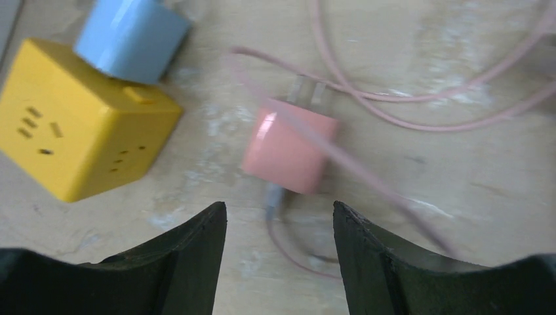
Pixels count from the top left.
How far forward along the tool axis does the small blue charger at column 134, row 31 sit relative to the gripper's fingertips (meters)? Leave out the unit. 0.053
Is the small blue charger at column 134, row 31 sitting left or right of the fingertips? left
